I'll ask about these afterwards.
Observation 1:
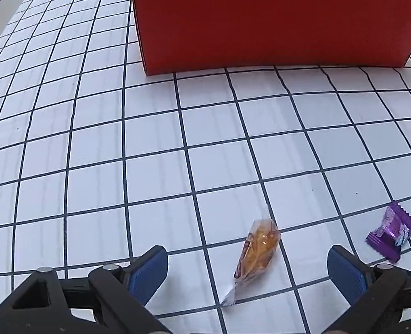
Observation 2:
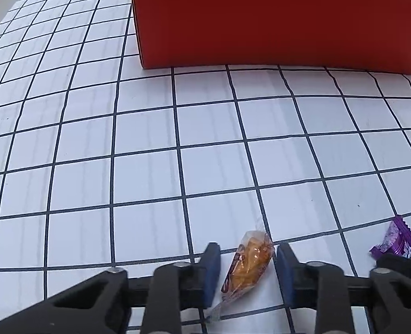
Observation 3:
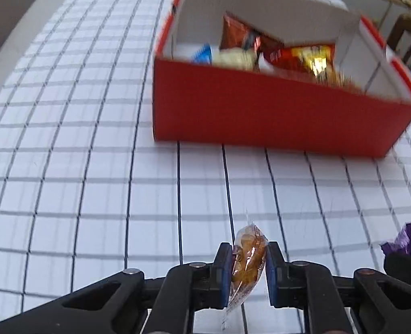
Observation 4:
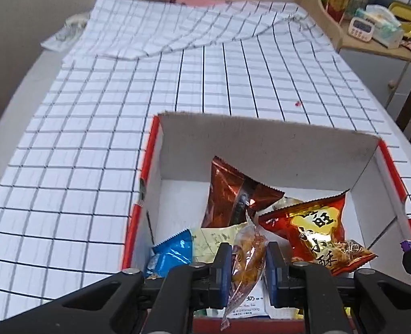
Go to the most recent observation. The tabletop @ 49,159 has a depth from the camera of 418 millimeters.
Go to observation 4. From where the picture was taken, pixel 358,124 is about 530 millimeters away.
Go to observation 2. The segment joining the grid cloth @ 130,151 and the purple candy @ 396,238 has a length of 191 millimeters.
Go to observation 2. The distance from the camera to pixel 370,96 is 243 millimeters.
